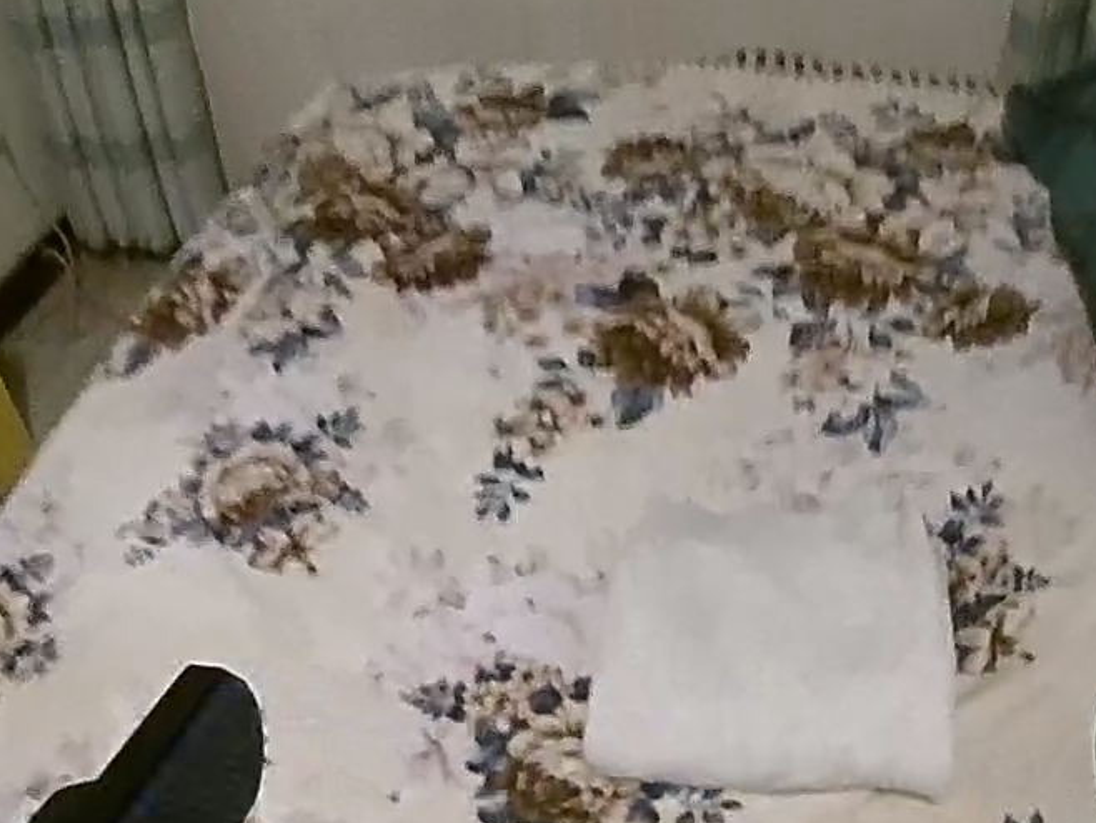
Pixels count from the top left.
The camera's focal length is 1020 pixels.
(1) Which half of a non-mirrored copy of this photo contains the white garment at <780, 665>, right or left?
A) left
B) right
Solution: B)
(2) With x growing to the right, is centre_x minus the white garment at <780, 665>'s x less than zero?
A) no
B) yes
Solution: B)
